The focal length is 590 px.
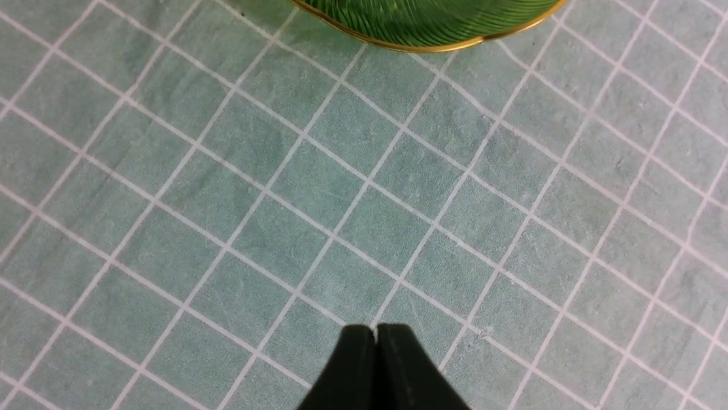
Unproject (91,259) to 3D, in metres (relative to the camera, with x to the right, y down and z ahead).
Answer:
(-0.153, 0.031, 0.332)

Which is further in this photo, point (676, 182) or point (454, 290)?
point (676, 182)

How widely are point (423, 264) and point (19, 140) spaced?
243 millimetres

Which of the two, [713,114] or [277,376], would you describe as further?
[713,114]

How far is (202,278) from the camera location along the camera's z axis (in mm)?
338

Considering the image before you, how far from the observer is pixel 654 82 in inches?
15.65

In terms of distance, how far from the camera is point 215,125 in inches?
13.83

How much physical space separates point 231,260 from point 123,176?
78 mm

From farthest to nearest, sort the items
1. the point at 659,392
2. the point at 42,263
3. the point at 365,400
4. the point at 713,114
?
the point at 713,114
the point at 659,392
the point at 42,263
the point at 365,400

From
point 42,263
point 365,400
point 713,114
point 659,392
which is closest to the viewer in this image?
point 365,400

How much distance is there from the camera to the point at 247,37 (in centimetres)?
36.1

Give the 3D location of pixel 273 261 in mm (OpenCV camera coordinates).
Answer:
(-53, 33, 345)

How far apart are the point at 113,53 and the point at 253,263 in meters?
0.149

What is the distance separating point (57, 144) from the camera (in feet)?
1.110

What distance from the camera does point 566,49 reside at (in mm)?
391

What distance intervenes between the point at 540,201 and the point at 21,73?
0.317m

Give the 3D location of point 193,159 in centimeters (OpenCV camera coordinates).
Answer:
(-10.0, -2.6, 34.7)

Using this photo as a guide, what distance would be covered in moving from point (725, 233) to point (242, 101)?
319 mm

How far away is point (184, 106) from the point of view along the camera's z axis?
1.150 feet

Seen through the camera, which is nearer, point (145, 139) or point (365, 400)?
point (365, 400)

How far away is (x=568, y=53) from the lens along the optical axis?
39.1 centimetres

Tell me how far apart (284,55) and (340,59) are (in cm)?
3.4

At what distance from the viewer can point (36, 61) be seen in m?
0.343
